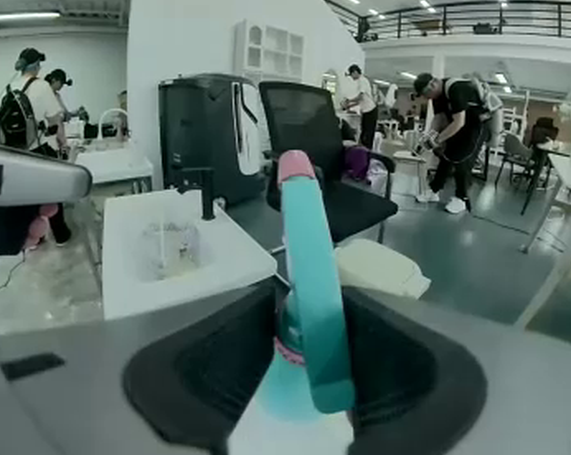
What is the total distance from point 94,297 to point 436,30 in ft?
22.295

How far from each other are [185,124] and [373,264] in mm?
1594

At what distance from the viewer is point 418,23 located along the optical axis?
3.896m

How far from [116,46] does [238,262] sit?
15.911 ft

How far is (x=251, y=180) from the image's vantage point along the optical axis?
212.6cm

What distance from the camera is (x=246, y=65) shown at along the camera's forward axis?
2.559 meters

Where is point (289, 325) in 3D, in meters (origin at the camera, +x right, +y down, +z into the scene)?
(0.001, 0.040, 0.102)

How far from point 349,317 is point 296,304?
0.020m

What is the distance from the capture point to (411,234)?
5.696 ft

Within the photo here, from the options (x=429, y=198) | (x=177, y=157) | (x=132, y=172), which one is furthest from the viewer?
(x=429, y=198)

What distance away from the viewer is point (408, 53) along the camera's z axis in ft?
13.614

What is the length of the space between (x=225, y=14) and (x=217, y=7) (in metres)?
0.120

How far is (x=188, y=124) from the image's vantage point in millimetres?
1644

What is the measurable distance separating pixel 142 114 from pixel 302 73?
239.0 centimetres

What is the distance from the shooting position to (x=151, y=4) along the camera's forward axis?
1.394 m

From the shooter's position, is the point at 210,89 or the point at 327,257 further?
the point at 210,89

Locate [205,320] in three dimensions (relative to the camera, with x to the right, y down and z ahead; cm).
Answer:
(-2.4, 2.9, 7.5)

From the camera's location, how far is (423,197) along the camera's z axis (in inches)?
90.03

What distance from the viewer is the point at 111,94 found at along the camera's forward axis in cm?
345.8

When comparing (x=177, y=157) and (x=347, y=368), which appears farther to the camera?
(x=177, y=157)

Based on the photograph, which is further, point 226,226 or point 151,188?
point 151,188

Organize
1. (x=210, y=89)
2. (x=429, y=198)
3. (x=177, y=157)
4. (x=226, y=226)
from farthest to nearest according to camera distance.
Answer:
(x=429, y=198) > (x=177, y=157) > (x=210, y=89) > (x=226, y=226)

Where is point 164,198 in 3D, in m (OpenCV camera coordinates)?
(-0.501, -0.104, 0.990)
